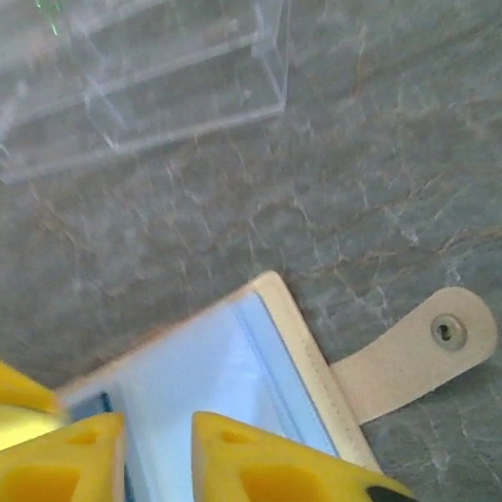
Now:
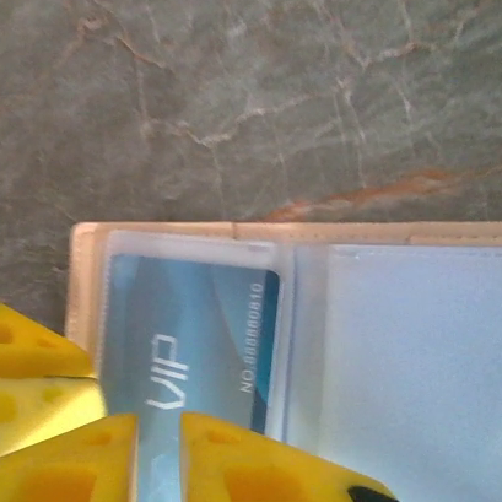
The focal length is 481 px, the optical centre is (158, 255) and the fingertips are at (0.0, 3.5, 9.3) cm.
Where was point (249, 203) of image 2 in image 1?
[134, 327]
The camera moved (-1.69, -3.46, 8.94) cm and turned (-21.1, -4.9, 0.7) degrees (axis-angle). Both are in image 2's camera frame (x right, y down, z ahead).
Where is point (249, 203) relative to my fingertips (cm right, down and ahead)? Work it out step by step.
Same point in image 1: (134, 327)
Lens distortion: small
Without the rotation = (134, 327) rotated by (21.1, 4.9, -0.7) degrees = (175, 148)
Shift in x = 175 - 249 = -74 px
Pixels from centre = 175 - 158 = 17 px
Depth = (focal length × move right - pixels from centre × move ahead) / shift = (481 × (-1.69) - 17 × 8.94) / (-74) = (-812.89 - 151.98) / (-74) = -964.87 / (-74) = 13.0 cm
Right of the camera = (x - centre x) × depth / focal length = (249 - 158) × 13.0 / 481 = 2.5 cm
Down from the camera = (y - centre y) × depth / focal length = (203 - 255) × 13.0 / 481 = -1.4 cm
From the fingertips = (right, down, depth) - fingertips = (2.5, -1.4, 13.0) - (0.0, 3.5, 9.3) = (2.5, -4.9, 3.7) cm
Between the fingers? no
